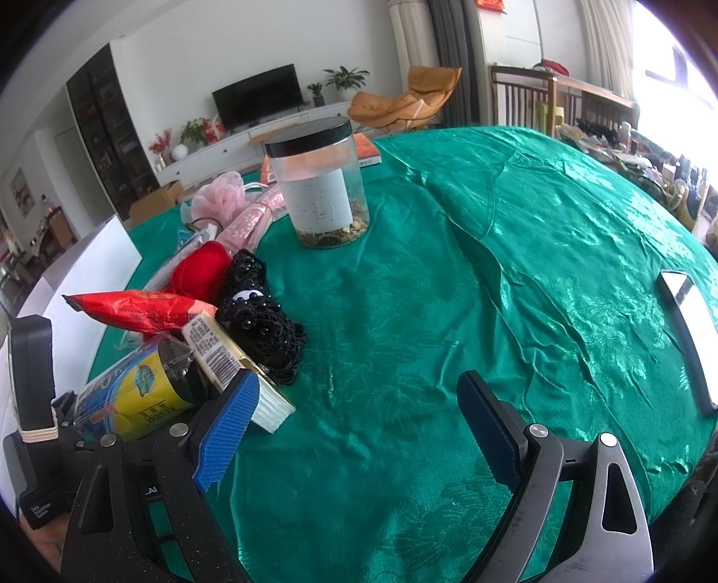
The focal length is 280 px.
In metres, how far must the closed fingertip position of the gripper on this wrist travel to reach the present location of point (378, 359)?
0.045

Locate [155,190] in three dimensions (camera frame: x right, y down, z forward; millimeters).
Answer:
(-2203, -1186, 2317)

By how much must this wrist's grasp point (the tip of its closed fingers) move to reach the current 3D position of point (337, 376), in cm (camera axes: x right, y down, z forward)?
(-1.2, 1.3, 3.9)

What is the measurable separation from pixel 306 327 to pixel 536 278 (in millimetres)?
185

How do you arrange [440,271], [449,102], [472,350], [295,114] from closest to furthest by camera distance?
[472,350] < [440,271] < [449,102] < [295,114]

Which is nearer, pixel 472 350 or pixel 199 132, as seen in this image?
pixel 472 350

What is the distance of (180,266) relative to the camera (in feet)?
0.650

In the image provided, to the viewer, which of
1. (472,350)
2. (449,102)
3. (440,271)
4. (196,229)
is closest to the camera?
(472,350)

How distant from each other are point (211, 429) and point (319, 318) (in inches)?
5.48

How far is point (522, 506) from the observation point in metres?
0.040

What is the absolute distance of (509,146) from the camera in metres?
0.403

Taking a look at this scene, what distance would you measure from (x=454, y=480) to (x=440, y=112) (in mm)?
2745

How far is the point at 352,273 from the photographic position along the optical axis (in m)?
0.234

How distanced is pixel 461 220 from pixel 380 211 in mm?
90

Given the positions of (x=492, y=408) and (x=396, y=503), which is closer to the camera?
(x=492, y=408)

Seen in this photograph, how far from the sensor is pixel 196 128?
81.68 inches

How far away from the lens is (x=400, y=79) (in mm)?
2087

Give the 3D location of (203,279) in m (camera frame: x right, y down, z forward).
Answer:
(-0.120, -0.014, 0.198)

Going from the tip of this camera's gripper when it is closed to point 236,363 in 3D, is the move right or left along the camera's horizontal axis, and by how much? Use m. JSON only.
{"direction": "left", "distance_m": 0.060}

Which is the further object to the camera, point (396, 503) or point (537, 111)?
point (537, 111)

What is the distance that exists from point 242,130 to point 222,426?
9.388ft

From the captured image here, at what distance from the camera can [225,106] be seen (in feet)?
6.598

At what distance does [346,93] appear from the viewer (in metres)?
2.119

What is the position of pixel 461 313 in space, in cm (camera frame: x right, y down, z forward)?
(7.4, 1.1, 18.2)

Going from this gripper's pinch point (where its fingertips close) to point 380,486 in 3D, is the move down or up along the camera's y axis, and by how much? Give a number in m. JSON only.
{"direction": "down", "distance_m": 0.060}

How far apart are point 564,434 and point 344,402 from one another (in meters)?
0.133

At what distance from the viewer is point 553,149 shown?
396mm
